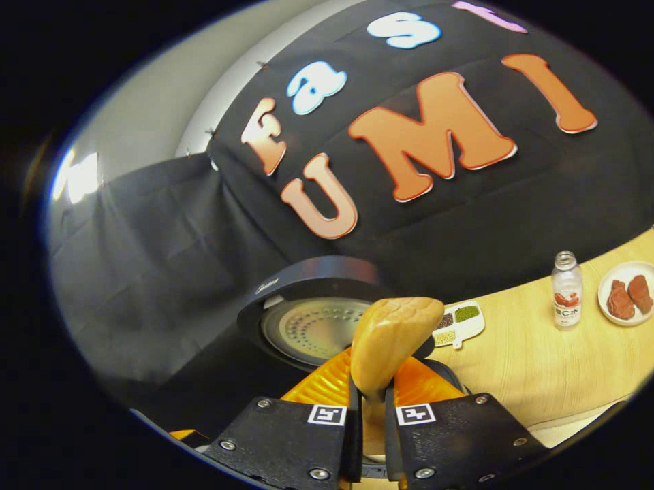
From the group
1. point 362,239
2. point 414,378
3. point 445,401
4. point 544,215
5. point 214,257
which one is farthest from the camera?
point 214,257

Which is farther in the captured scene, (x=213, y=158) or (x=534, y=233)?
(x=213, y=158)

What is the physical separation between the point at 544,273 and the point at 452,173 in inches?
16.98

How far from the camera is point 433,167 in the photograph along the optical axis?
1.560 ft

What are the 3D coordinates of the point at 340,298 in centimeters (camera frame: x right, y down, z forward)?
(1.1, 5.6, 19.8)

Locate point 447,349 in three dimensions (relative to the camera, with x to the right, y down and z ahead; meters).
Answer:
(0.285, 0.298, 0.422)

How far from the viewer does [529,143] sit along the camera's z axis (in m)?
0.284

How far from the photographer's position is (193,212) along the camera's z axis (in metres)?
0.835

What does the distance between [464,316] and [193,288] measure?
1128 mm

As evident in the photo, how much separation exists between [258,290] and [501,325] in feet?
1.729

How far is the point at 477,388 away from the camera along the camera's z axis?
25.3 cm

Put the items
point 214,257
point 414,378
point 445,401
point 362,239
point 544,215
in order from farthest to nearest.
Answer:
point 214,257 → point 362,239 → point 544,215 → point 414,378 → point 445,401

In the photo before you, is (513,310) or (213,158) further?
(213,158)

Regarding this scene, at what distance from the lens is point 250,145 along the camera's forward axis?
2.657ft

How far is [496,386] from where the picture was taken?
0.737ft

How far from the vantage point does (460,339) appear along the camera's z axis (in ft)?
1.353

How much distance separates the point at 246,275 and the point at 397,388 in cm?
82.9

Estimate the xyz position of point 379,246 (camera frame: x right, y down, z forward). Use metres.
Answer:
(0.166, 0.004, 0.679)

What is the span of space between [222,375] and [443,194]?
1268 mm

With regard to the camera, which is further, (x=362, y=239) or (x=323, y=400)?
(x=362, y=239)

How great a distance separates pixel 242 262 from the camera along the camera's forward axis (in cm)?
84.7

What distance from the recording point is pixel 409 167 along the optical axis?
0.515 meters

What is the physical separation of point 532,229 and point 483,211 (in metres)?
0.152
